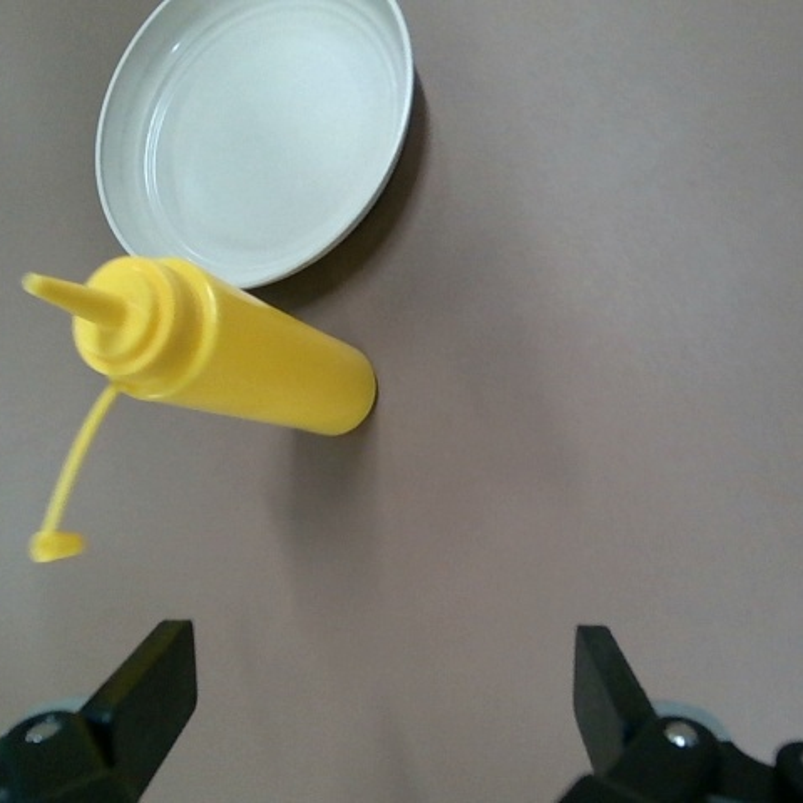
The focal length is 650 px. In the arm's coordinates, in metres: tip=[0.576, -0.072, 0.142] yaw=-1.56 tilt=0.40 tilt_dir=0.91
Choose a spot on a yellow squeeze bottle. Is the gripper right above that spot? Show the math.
Yellow squeeze bottle: pixel (179, 338)
Going straight down, the gripper lands at: (508, 568)
Gap right in the picture ≈ -0.069 m
Gap up in the picture ≈ 0.084 m
Picture right, in the arm's axes = (cos(yaw), sin(yaw)) = (cos(-1.56), sin(-1.56)) = (0.011, -1.000)
Picture up, in the arm's axes = (-sin(yaw), cos(yaw)) = (1.000, 0.011)
Move = gap right × picture right + gap up × picture up = -0.069 × (0.011, -1.000) + 0.084 × (1.000, 0.011) = (0.083, 0.070) m
New position = tip + move = (0.576, -0.072) + (0.083, 0.070) = (0.659, -0.002) m
Distance to move = √(0.083² + 0.070²) = 0.109 m
Lined up (within 0.02 m)? 0.109 ≥ 0.02, so no
